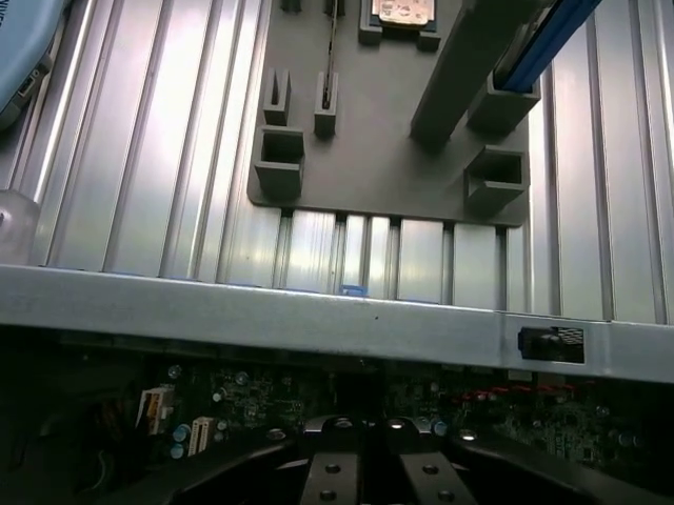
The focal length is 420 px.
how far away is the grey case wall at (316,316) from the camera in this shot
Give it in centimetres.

About 11.9 centimetres

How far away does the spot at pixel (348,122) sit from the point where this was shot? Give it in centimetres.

About 31.9 centimetres

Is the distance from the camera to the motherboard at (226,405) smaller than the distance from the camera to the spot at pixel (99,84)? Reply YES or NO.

YES

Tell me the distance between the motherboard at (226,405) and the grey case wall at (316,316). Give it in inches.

About 6.5 inches

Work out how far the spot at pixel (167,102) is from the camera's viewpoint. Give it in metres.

About 0.321 metres

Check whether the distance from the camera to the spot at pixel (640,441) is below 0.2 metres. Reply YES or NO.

NO

